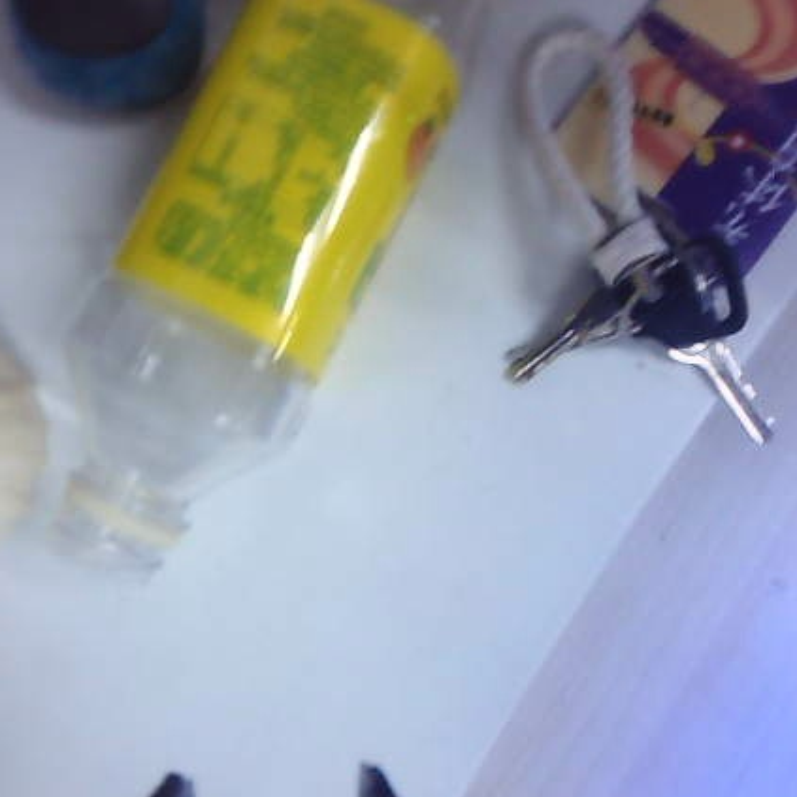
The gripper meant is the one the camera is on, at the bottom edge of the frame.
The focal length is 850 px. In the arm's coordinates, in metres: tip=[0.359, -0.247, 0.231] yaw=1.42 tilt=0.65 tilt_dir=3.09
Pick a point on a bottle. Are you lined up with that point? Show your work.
Bottle: at (202, 341)
Going straight down, the gripper lands at: (369, 657)
Gap right in the image ≈ -0.036 m
Gap up in the image ≈ 0.076 m
Image right, in the arm's axes = (cos(yaw), sin(yaw)) = (cos(1.42), sin(1.42)) = (0.150, 0.989)
Image up, in the arm's axes = (-sin(yaw), cos(yaw)) = (-0.989, 0.150)
Move = gap right · image right + gap up · image up = -0.036 · (0.150, 0.989) + 0.076 · (-0.989, 0.150) = (-0.081, -0.024) m
New position = tip + move = (0.359, -0.247) + (-0.081, -0.024) = (0.278, -0.271) m
Length of the move = √((-0.081)² + (-0.024)²) = 0.084 m
Lined up (within 0.02 m)? 0.084 ≥ 0.02, so no
